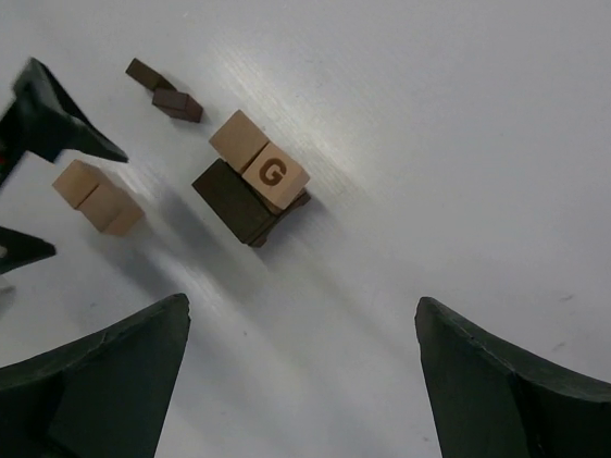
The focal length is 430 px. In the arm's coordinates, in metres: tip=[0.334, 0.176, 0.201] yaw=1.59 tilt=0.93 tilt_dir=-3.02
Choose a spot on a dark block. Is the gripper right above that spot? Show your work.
Dark block: at (173, 102)
Spot straight below the gripper: (346, 287)
Gap right in the image ≈ -0.130 m
Gap up in the image ≈ 0.144 m
Image right, in the arm's axes = (cos(yaw), sin(yaw)) = (cos(1.59), sin(1.59)) = (-0.019, 1.000)
Image up, in the arm's axes = (-sin(yaw), cos(yaw)) = (-1.000, -0.019)
Move = gap right × image right + gap up × image up = -0.130 × (-0.019, 1.000) + 0.144 × (-1.000, -0.019) = (-0.142, -0.133) m
Goal = tip + move = (0.334, 0.176) + (-0.142, -0.133) = (0.192, 0.043) m
Distance to move = √((-0.142)² + (-0.133)²) = 0.195 m
Lined up (within 0.02 m)? 0.195 ≥ 0.02, so no
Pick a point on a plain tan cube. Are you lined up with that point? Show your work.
Plain tan cube: at (238, 140)
Spot straight below the gripper: (346, 287)
Gap right in the image ≈ -0.063 m
Gap up in the image ≈ 0.097 m
Image right, in the arm's axes = (cos(yaw), sin(yaw)) = (cos(1.59), sin(1.59)) = (-0.019, 1.000)
Image up, in the arm's axes = (-sin(yaw), cos(yaw)) = (-1.000, -0.019)
Move = gap right × image right + gap up × image up = -0.063 × (-0.019, 1.000) + 0.097 × (-1.000, -0.019) = (-0.096, -0.065) m
Goal = tip + move = (0.334, 0.176) + (-0.096, -0.065) = (0.238, 0.111) m
Distance to move = √((-0.096)² + (-0.065)²) = 0.116 m
Lined up (within 0.02 m)? 0.116 ≥ 0.02, so no
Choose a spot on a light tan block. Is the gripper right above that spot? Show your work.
Light tan block: at (277, 177)
Spot straight below the gripper: (346, 287)
Gap right in the image ≈ -0.037 m
Gap up in the image ≈ 0.072 m
Image right, in the arm's axes = (cos(yaw), sin(yaw)) = (cos(1.59), sin(1.59)) = (-0.019, 1.000)
Image up, in the arm's axes = (-sin(yaw), cos(yaw)) = (-1.000, -0.019)
Move = gap right × image right + gap up × image up = -0.037 × (-0.019, 1.000) + 0.072 × (-1.000, -0.019) = (-0.071, -0.038) m
Goal = tip + move = (0.334, 0.176) + (-0.071, -0.038) = (0.263, 0.138) m
Distance to move = √((-0.071)² + (-0.038)²) = 0.081 m
Lined up (within 0.02 m)? 0.081 ≥ 0.02, so no
